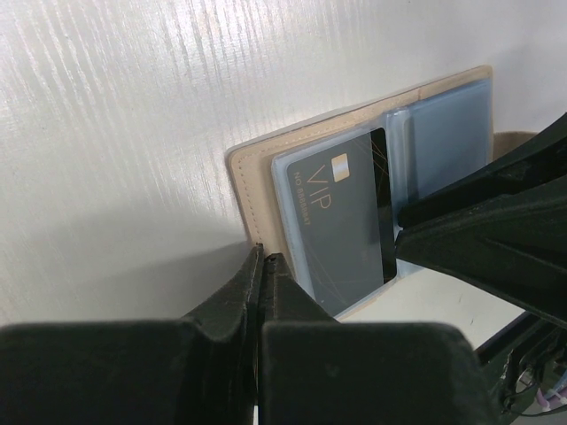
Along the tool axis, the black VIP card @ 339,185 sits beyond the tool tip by 1.1 in.
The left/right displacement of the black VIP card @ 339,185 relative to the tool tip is 1.2 in to the right.
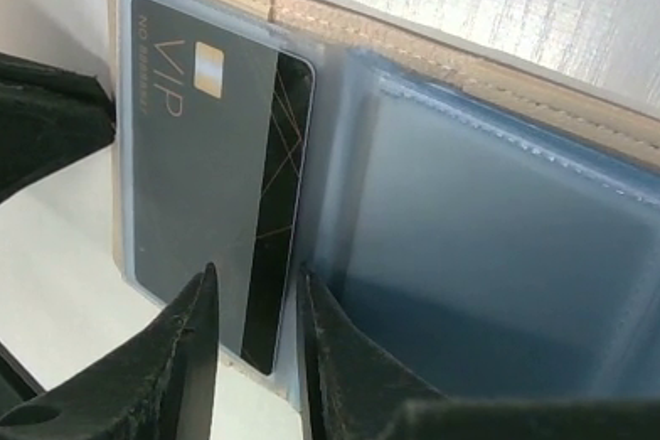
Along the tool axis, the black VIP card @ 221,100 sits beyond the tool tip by 1.2 in.
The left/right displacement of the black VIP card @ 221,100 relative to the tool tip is 0.3 in to the left.
